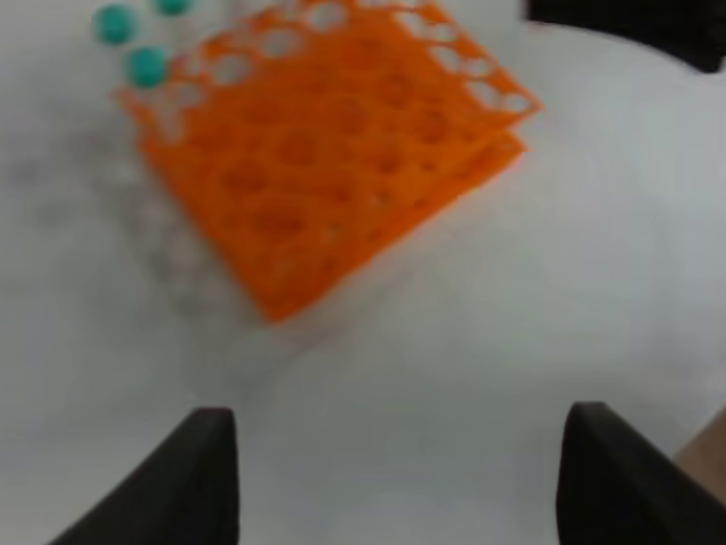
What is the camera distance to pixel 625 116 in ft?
1.831

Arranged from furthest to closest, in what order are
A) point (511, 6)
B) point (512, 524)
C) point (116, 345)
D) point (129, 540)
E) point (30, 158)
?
1. point (511, 6)
2. point (30, 158)
3. point (116, 345)
4. point (512, 524)
5. point (129, 540)

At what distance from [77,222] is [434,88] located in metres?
0.243

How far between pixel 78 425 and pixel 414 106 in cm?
27.8

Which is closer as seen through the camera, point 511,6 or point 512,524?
point 512,524

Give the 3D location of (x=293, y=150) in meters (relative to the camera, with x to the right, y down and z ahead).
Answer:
(-0.043, -0.075, 0.501)

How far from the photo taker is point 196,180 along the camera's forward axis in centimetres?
47.9

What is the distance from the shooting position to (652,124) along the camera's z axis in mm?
555

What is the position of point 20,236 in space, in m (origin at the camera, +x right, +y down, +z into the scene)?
(-0.211, -0.022, 0.512)

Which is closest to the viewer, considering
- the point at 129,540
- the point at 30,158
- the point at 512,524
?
the point at 129,540

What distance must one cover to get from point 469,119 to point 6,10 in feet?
1.140

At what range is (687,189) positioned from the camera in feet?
1.744

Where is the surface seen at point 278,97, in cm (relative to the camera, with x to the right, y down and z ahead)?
(-5.3, -11.1, 52.1)

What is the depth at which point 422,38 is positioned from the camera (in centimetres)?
55.0

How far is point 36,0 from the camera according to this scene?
604mm

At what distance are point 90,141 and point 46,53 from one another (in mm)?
87

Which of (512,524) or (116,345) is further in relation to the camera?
(116,345)

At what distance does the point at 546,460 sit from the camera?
17.80 inches

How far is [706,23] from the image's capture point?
267 mm

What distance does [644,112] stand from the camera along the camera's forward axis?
1.835ft

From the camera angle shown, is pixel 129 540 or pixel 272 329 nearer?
pixel 129 540

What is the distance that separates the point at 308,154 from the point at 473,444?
0.199m

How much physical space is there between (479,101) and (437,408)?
209 millimetres
